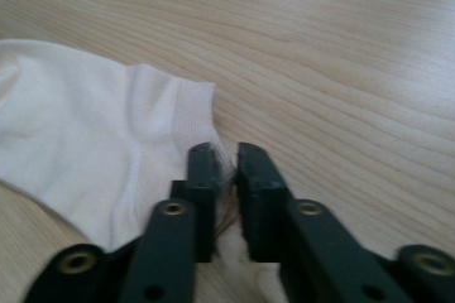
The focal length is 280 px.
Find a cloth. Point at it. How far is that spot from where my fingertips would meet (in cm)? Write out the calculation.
Where the fingertips would meet: pixel (224, 167), depth ~ 11.2 cm
Cloth: pixel (80, 125), depth ~ 13.4 cm
Ahead = object depth - fingertip depth = 13.4 - 11.2 = 2.2 cm
Right of the fingertips ~ -6.9 cm
Down from the fingertips ~ -1.9 cm
Total distance = sqrt(ahead**2 + right**2 + down**2) = sqrt(2.2**2 + (-6.9)**2 + (-1.9)**2) = 7.5 cm
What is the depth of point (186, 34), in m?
0.19
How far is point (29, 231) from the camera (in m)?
0.13
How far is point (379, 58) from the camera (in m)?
0.16
